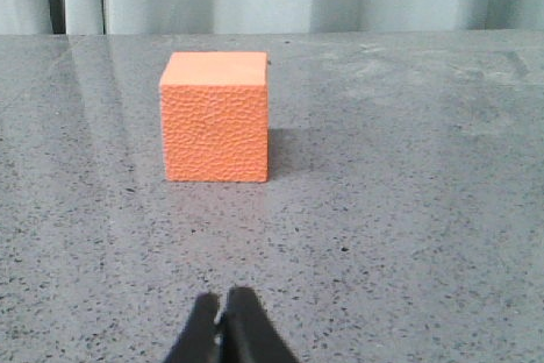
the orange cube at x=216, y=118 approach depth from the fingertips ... 8.2 inches
